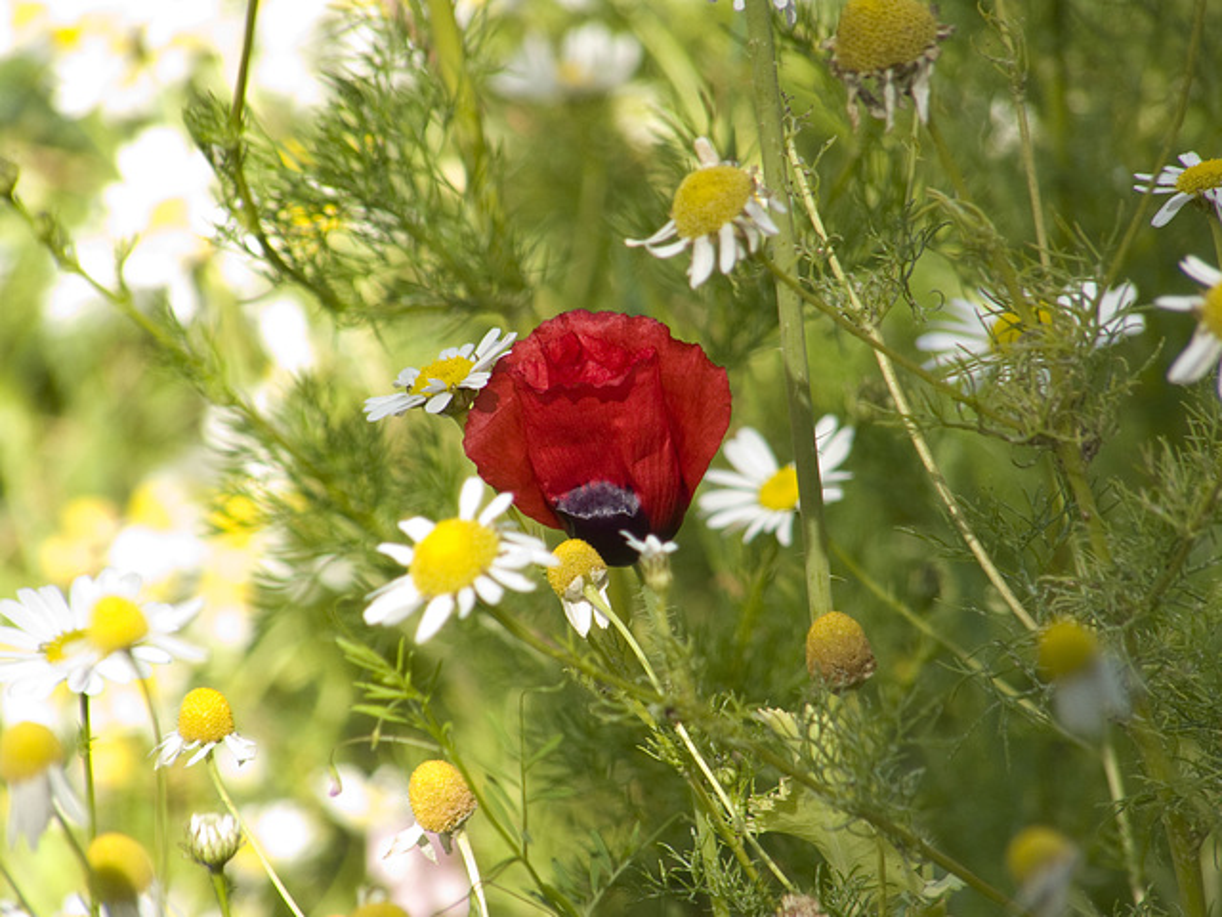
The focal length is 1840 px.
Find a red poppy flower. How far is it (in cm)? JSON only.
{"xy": [600, 426], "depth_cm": 21.8}
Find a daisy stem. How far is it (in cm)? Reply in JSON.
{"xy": [692, 746], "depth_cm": 20.4}
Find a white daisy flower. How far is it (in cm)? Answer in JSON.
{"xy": [1007, 327], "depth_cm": 23.5}
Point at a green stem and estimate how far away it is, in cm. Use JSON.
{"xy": [1123, 824], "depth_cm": 24.2}
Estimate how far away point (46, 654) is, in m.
0.224
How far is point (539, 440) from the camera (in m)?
0.219
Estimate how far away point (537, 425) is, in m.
0.218
